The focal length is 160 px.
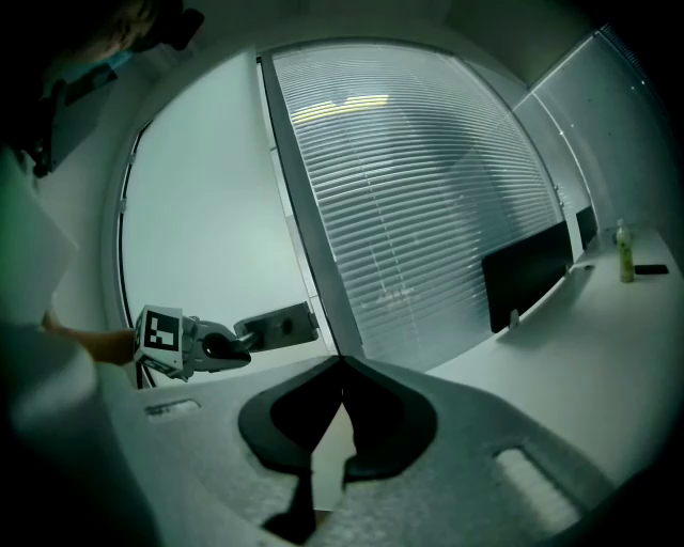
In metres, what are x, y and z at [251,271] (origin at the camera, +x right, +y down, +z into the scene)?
(-0.227, -0.004, 0.368)

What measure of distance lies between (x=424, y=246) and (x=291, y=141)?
456 mm

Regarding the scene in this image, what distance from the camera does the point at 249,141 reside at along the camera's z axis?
1.195ft

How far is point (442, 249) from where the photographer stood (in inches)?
15.13

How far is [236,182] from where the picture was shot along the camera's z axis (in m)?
0.364

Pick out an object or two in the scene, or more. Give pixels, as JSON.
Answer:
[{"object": "handle", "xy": [277, 325]}]

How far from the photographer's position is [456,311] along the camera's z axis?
380mm

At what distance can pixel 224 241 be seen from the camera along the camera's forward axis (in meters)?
0.365

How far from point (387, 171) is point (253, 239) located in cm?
39.3

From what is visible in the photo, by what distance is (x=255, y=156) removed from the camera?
1.201ft

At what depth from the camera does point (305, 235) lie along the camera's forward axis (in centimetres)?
35.4

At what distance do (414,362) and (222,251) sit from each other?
58.4 centimetres

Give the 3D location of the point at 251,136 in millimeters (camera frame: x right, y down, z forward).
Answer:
(-281, -423, 364)

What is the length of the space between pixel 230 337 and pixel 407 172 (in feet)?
1.856

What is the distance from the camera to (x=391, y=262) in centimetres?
38.0
